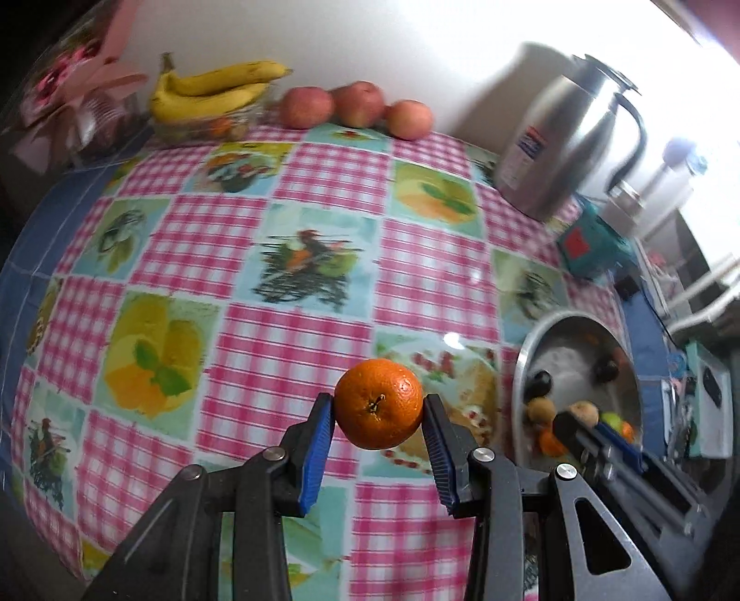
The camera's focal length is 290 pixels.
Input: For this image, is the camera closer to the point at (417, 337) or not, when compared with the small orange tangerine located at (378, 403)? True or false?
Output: false
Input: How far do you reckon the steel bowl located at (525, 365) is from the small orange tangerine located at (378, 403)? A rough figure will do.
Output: About 16cm.
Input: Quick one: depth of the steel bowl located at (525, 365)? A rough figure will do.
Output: Approximately 21cm.
